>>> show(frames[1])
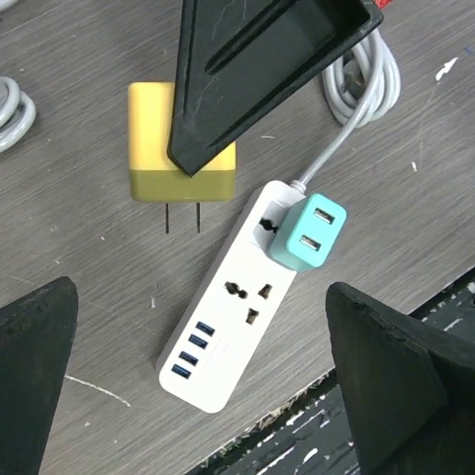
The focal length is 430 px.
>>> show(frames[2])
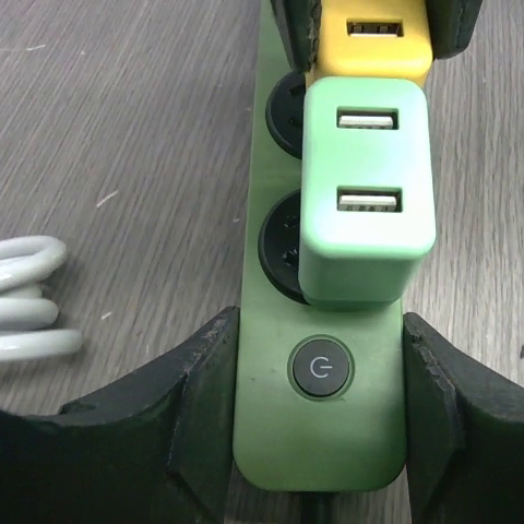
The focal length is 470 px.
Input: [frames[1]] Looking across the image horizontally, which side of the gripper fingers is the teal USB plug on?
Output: right
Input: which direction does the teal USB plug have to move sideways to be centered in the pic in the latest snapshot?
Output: left
